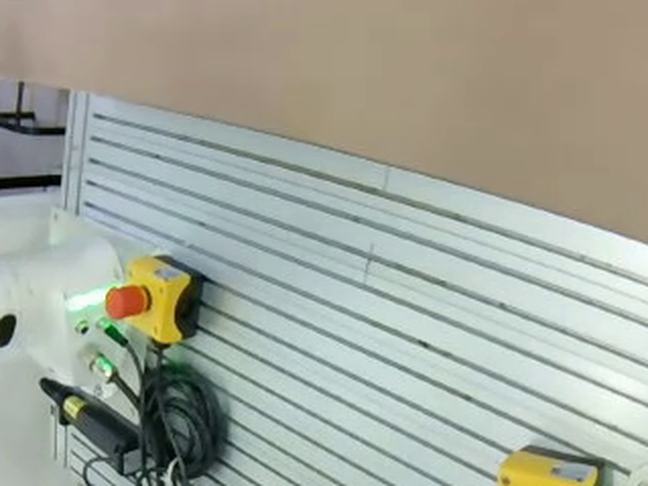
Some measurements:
Please tell me the depth of the surface at column 271, row 145 as seen from the camera.
[A] 0.76 metres [B] 0.08 metres [C] 0.36 metres [D] 0.17 metres
Answer: A
Estimate the distance from the camera to the surface at column 484, row 47.
[A] 0.45 metres [B] 0.95 metres [C] 0.22 metres
Answer: A
Distance of the surface at column 250, row 417 from the lens?
[A] 0.81 metres [B] 1.62 metres
Answer: A
Need depth of the surface at column 258, row 39 from the camera.
[A] 0.84 metres [B] 0.57 metres [C] 1.25 metres
Answer: B
Estimate the camera's range to the surface at column 88, row 112.
[A] 0.50 metres [B] 0.96 metres
Answer: B
How far is the surface at column 88, row 112 located from the surface at column 484, row 47?
[A] 0.66 metres [B] 0.36 metres
Answer: A
How far away from the viewer does the surface at column 281, row 367 sit?
[A] 0.18 metres [B] 1.60 metres [C] 0.78 metres [D] 0.38 metres
Answer: C
In this picture, how far from the camera is the surface at column 281, row 275?
[A] 0.76 metres [B] 1.60 metres
Answer: A
